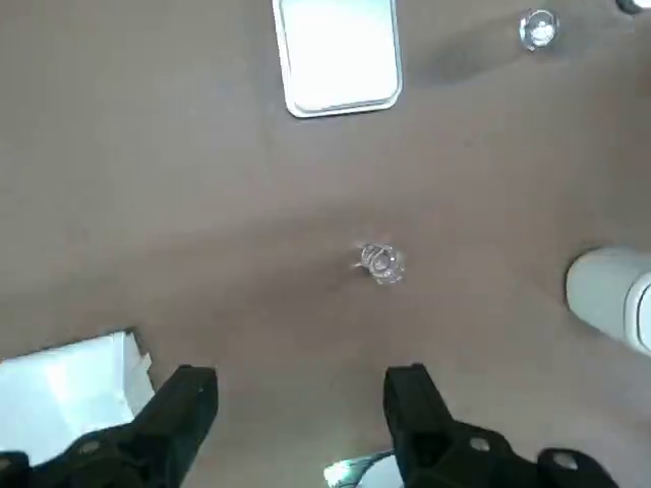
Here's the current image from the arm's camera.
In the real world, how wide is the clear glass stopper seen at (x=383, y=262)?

7.2 centimeters

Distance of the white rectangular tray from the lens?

48.6 centimeters

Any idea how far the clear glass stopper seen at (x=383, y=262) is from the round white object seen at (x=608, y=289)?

33.0 centimeters

